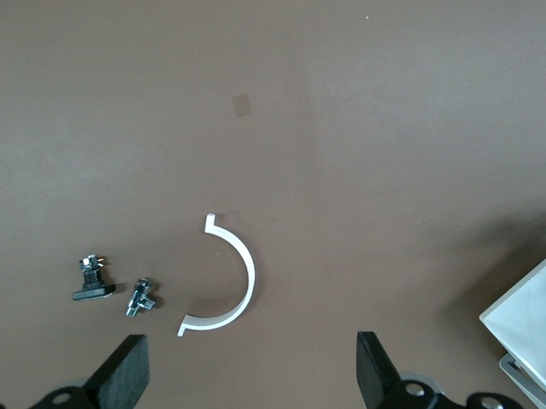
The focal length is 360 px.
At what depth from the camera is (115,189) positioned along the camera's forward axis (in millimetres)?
538

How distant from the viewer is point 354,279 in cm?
54.7

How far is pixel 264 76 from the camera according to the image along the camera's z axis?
51.2 centimetres

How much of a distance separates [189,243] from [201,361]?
19.6 centimetres

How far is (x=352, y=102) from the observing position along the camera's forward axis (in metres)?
0.513

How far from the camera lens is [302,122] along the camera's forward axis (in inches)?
20.43

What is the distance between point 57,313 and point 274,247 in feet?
1.197

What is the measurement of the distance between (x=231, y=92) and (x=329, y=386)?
0.487 metres

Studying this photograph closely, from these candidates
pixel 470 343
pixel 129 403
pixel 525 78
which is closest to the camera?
pixel 129 403

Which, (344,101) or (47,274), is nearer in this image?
(344,101)

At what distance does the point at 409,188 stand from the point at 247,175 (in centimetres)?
24.3

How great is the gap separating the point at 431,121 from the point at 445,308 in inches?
11.36

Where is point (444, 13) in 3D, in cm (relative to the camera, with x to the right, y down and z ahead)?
(24.2, -27.0, 49.5)

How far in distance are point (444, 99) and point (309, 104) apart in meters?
0.195

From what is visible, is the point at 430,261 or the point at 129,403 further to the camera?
the point at 430,261

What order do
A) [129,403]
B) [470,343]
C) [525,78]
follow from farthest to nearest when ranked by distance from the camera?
[470,343] → [525,78] → [129,403]

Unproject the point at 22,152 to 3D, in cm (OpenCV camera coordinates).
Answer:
(-37.8, -7.8, 53.4)

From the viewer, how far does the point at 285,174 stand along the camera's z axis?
529 millimetres

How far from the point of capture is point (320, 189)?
1.740 feet

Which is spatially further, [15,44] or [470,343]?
[470,343]

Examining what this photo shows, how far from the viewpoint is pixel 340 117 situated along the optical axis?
0.516m

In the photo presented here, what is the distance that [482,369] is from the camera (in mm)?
559

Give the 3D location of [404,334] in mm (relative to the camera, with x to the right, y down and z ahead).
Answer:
(208, 207, 556)
